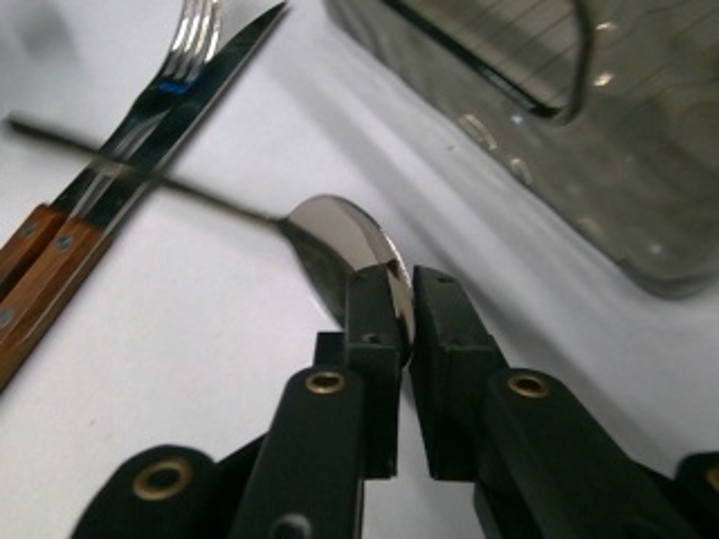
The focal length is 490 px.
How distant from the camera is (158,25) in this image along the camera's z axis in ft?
0.67

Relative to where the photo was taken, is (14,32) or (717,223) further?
(14,32)

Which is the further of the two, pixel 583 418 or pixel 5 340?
pixel 5 340

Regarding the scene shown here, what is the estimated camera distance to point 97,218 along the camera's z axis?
0.15 metres

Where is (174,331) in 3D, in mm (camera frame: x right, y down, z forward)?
(-52, 17, 136)

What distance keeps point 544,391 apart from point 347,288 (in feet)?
0.14

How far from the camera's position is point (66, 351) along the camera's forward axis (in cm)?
14.3

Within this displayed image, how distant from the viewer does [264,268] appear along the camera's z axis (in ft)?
0.45

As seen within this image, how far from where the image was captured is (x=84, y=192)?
0.534ft

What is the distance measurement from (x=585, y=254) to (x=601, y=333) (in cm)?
1.9

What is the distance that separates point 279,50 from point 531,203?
0.11 meters

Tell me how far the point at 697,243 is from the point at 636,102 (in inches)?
1.20

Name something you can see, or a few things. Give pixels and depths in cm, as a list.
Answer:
- slim polished metal spoon (353, 252): 10.3 cm

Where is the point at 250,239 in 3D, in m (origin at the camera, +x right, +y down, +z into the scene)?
(-0.032, -0.009, 0.142)

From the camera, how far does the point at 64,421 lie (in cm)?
13.3

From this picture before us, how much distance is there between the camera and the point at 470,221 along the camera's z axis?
12.6cm

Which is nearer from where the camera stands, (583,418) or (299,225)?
(583,418)

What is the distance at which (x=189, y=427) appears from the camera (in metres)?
0.12
